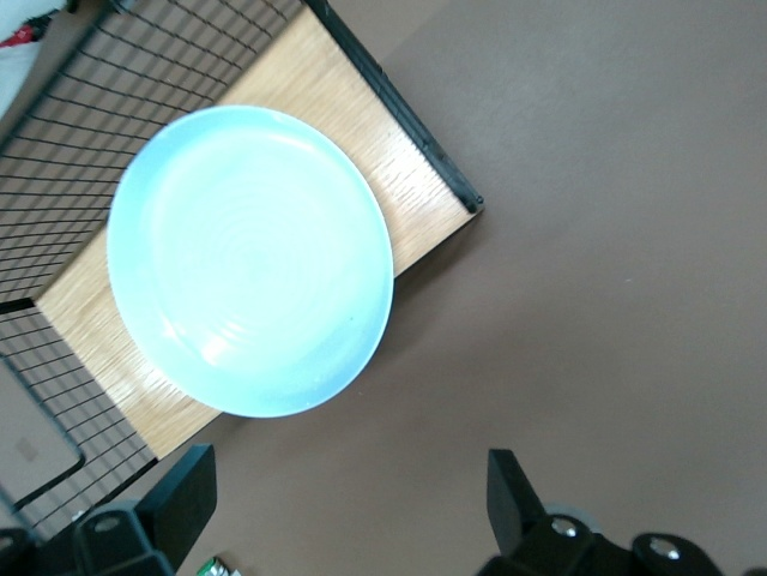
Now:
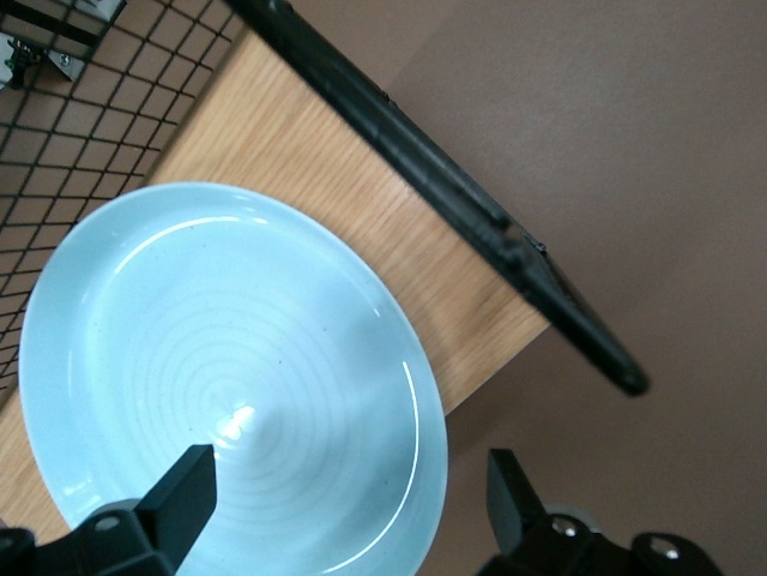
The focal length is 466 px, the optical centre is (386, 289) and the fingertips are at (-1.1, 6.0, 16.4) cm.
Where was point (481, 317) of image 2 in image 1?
[423, 215]
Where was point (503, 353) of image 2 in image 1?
[434, 239]
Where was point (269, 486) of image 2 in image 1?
[273, 316]
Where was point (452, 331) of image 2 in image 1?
[405, 223]
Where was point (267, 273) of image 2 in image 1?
[292, 173]
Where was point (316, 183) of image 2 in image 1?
[331, 119]
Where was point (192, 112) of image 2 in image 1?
[253, 62]
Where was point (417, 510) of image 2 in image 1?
[370, 333]
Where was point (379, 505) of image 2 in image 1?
[345, 333]
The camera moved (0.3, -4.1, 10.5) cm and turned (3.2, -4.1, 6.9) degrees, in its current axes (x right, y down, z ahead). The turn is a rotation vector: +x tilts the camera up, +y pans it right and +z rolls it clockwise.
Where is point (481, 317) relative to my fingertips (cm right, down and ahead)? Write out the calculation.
Same point in image 1: (423, 215)
Lens distortion: small
Without the rotation = (423, 215) rotated by (-3.2, 4.1, -6.9) degrees = (449, 235)
Disparity in y = 235 − 317 = -82 px
Pixels from centre = 235 − 289 = -54 px
Depth = (focal length × move down − pixels from centre × move ahead) / disparity = (466 × (-4.1) − (-54) × 10.5) / (-82) = (-1910.6 − (-567)) / (-82) = -1343.6 / (-82) = 16.4 cm
Right of the camera = (x − centre x) × depth / focal length = (481 − 386) × 16.4 / 466 = 3.3 cm
Down from the camera = (y − centre y) × depth / focal length = (317 − 289) × 16.4 / 466 = 1.0 cm
From the fingertips = (right, down, depth) − fingertips = (3.3, 1.0, 16.4) − (-1.1, 6.0, 16.4) = (4.4, -5.0, 0.0) cm
Between the fingers? no
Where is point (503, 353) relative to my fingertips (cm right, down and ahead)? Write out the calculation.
Same point in image 1: (434, 239)
Lens distortion: small
Without the rotation = (434, 239) rotated by (-3.2, 4.1, -6.9) degrees = (463, 257)
Disparity in y = 257 − 353 = -96 px
Pixels from centre = 257 − 289 = -32 px
Depth = (focal length × move down − pixels from centre × move ahead) / disparity = (466 × (-4.1) − (-32) × 10.5) / (-96) = (-1910.6 − (-336)) / (-96) = -1574.6 / (-96) = 16.4 cm
Right of the camera = (x − centre x) × depth / focal length = (503 − 386) × 16.4 / 466 = 4.1 cm
Down from the camera = (y − centre y) × depth / focal length = (353 − 289) × 16.4 / 466 = 2.3 cm
From the fingertips = (right, down, depth) − fingertips = (4.1, 2.3, 16.4) − (-1.1, 6.0, 16.4) = (5.2, -3.7, 0.0) cm
Between the fingers? no
